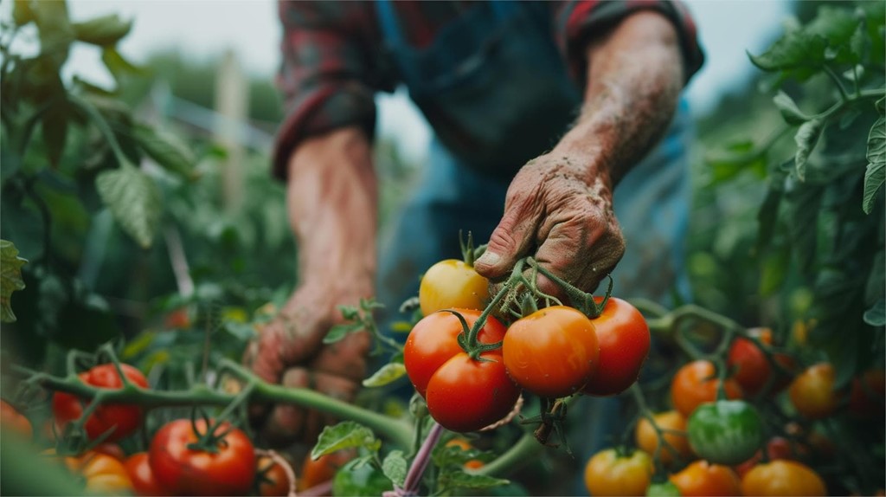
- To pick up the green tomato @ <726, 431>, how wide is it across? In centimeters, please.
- ~6.0 cm
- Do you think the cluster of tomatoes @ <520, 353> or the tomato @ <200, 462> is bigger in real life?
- the cluster of tomatoes
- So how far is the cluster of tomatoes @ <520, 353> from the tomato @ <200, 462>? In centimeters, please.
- ~33.5 cm
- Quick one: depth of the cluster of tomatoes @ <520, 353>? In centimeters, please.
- ~69.8 cm
